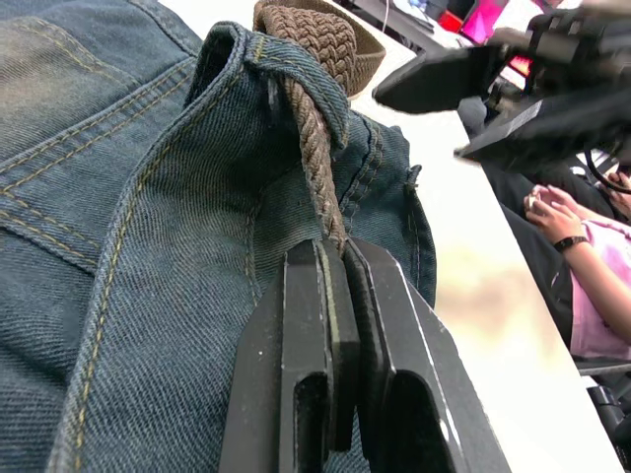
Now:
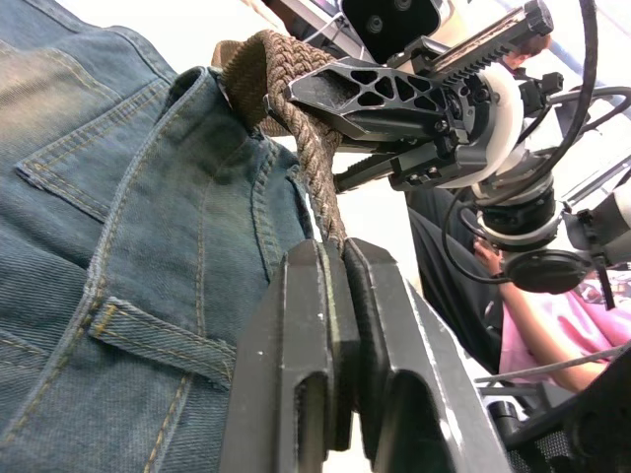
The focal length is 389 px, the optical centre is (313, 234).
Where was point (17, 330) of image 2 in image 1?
out of view
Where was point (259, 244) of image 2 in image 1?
hidden
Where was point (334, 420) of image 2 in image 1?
on the gripper
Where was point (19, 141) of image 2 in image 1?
out of view
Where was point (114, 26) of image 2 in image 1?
out of view
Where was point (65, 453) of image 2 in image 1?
out of view
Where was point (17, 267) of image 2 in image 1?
out of view
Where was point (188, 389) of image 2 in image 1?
out of view
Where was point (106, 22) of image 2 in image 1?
out of view
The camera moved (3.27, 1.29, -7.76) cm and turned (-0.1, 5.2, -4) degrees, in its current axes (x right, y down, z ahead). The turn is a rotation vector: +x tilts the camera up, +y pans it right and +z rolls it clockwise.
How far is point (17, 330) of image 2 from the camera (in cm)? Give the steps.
In image 1: out of view, so can't triangulate
Depth by eye ≈ 12.3 cm
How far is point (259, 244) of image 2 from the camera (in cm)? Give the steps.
In image 1: hidden, so can't triangulate
Depth by eye ≈ 20.8 cm
